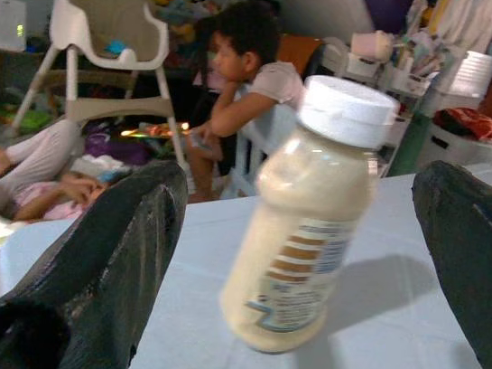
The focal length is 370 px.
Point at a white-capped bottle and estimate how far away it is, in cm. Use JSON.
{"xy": [306, 224], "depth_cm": 15.9}
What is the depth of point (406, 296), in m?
0.278
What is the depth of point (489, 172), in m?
0.659
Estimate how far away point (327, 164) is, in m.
0.152
